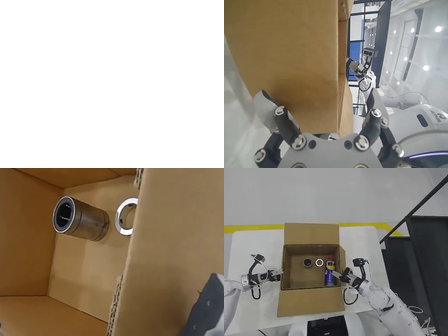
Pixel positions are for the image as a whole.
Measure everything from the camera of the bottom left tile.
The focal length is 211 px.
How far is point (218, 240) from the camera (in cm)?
13.0
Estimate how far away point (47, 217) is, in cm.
40.4
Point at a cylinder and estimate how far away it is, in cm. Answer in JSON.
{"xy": [80, 218], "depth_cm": 28.1}
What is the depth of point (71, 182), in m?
0.37
